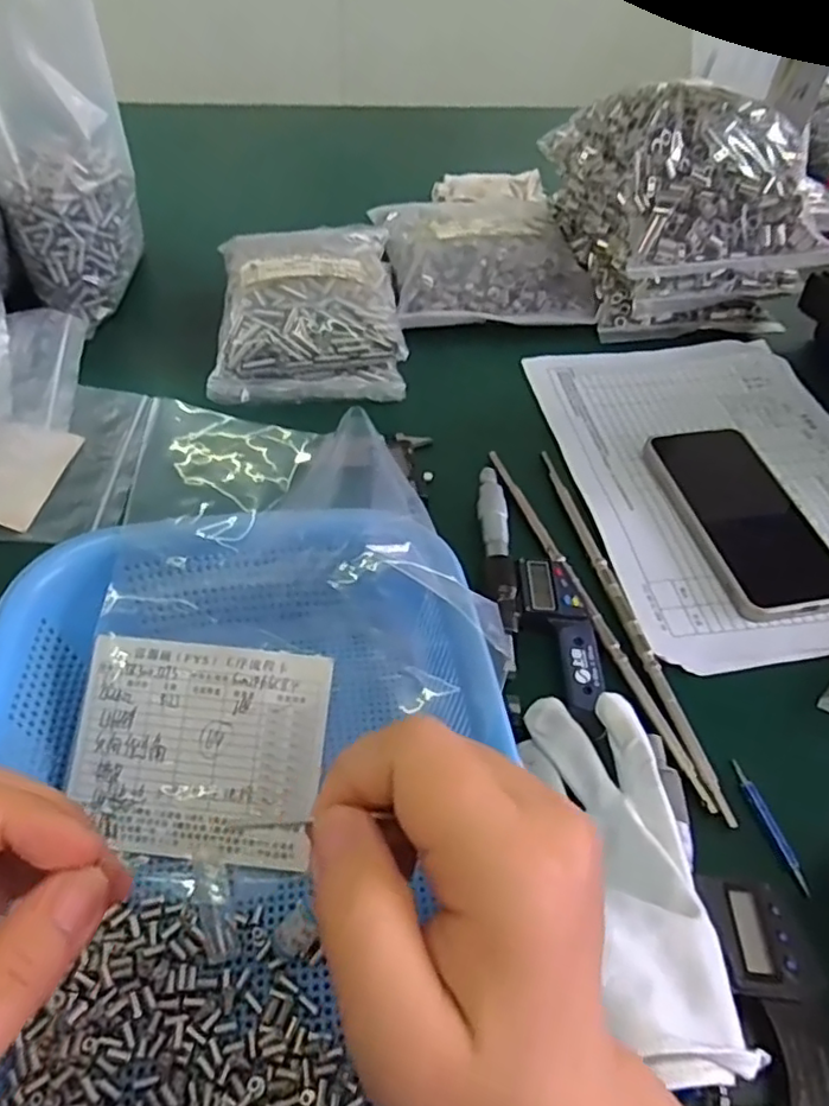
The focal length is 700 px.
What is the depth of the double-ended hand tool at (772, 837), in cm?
31.8
